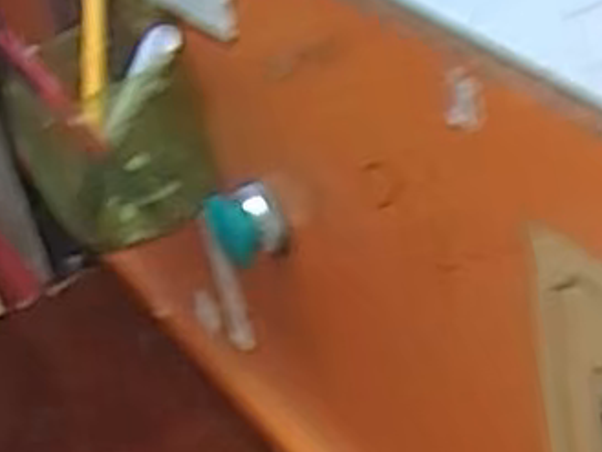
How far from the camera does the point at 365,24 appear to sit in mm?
454

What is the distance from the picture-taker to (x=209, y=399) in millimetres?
902

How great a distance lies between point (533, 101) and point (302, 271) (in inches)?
10.58

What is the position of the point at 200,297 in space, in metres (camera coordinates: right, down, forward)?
(-0.061, 0.043, 0.787)

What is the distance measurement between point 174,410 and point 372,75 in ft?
1.593

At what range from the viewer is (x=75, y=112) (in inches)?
24.17

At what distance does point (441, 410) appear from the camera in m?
0.652

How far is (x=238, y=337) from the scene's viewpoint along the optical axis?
0.757 m

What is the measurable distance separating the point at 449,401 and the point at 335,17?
9.45 inches

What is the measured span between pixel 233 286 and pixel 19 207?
1.355 feet

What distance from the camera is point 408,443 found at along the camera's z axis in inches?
27.32

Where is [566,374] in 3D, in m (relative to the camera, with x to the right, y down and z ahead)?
(0.086, 0.048, 0.432)

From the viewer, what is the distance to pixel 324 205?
568 mm

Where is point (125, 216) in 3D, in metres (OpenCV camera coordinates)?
(-0.088, -0.005, 0.649)

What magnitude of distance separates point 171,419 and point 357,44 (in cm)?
48.4

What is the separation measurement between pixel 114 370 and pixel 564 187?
619mm

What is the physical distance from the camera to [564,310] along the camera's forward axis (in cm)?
41.5

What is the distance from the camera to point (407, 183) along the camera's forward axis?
1.588 feet
